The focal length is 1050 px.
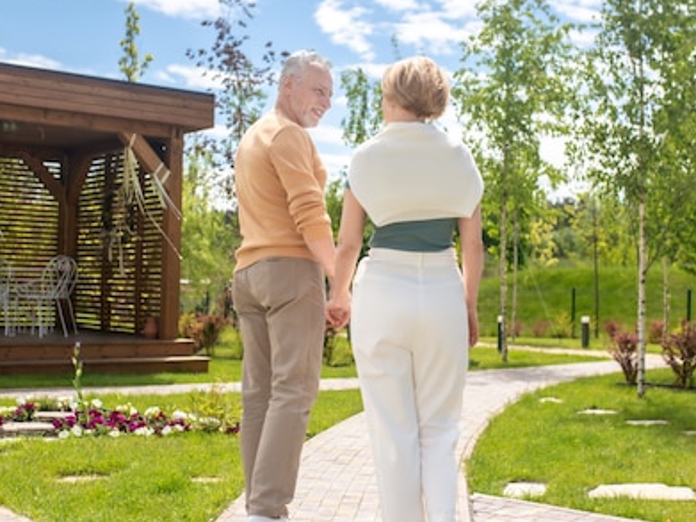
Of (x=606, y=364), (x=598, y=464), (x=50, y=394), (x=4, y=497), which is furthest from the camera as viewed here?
(x=606, y=364)

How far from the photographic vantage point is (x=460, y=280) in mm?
3602

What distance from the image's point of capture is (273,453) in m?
3.90

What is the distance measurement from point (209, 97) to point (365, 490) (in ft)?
30.5

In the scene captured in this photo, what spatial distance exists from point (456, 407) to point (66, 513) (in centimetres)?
196

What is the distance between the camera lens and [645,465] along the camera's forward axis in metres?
6.41

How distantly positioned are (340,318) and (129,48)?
89.2 ft

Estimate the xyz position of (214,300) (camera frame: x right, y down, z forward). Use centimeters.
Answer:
(-308, 90, 2414)

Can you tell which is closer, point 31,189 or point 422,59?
point 422,59

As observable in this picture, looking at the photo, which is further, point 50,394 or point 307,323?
point 50,394

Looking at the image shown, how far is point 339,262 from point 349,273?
5 cm

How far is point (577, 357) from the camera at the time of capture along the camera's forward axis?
17710 millimetres

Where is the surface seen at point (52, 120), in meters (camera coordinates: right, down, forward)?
(-3.58, -1.70, 12.75)

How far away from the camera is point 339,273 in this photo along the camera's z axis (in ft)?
11.9

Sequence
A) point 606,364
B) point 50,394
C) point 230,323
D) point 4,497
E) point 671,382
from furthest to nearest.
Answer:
point 230,323
point 606,364
point 671,382
point 50,394
point 4,497

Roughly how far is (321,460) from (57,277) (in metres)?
10.7

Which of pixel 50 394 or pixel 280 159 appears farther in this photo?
pixel 50 394

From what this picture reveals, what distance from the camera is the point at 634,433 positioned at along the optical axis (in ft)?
26.2

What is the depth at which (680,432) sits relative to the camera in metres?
8.27

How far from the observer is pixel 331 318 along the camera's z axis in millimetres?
3756

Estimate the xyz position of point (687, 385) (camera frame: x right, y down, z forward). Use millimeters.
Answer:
(3977, 1457, 12156)

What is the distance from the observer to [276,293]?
3.91 m

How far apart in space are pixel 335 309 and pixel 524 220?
57.3 feet
